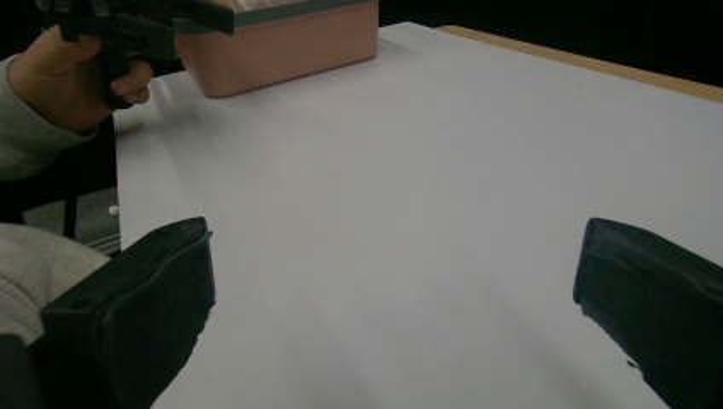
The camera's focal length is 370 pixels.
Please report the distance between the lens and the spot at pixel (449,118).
36.1 cm
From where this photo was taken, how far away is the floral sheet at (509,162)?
This photo doesn't show any floral sheet.
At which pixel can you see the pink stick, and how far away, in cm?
This photo doesn't show any pink stick.
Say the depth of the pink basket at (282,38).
43.2 cm
